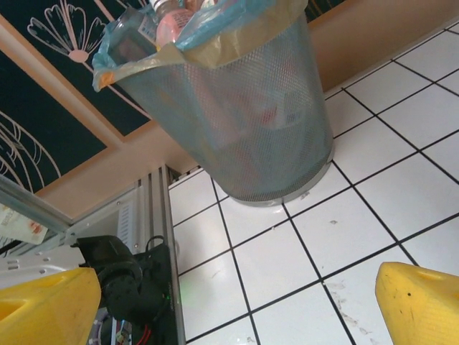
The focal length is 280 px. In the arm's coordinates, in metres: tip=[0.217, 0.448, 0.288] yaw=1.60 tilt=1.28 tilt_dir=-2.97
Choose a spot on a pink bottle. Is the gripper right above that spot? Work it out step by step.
Pink bottle: at (174, 17)
Where the gripper would land: below the image
Gap right in the image ≈ -0.063 m
Gap up in the image ≈ 0.318 m
Image right, in the arm's axes = (cos(yaw), sin(yaw)) = (cos(1.60), sin(1.60)) = (-0.029, 1.000)
Image up, in the arm's axes = (-sin(yaw), cos(yaw)) = (-1.000, -0.029)
Move = gap right × image right + gap up × image up = -0.063 × (-0.029, 1.000) + 0.318 × (-1.000, -0.029) = (-0.316, -0.072) m
Target = tip + move = (0.217, 0.448) + (-0.316, -0.072) = (-0.099, 0.376) m
Length of the move = √((-0.316)² + (-0.072)²) = 0.324 m
Lined up (within 0.02 m)? 0.324 ≥ 0.02, so no
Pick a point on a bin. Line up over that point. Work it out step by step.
Bin: at (247, 116)
Where the gripper would land: below the image
Gap right in the image ≈ -0.020 m
Gap up in the image ≈ 0.223 m
Image right, in the arm's axes = (cos(yaw), sin(yaw)) = (cos(1.60), sin(1.60)) = (-0.029, 1.000)
Image up, in the arm's axes = (-sin(yaw), cos(yaw)) = (-1.000, -0.029)
Move = gap right × image right + gap up × image up = -0.020 × (-0.029, 1.000) + 0.223 × (-1.000, -0.029) = (-0.222, -0.026) m
Target = tip + move = (0.217, 0.448) + (-0.222, -0.026) = (-0.005, 0.422) m
Length of the move = √((-0.222)² + (-0.026)²) = 0.224 m
Lined up before moving (within 0.02 m)? 0.224 ≥ 0.02, so no
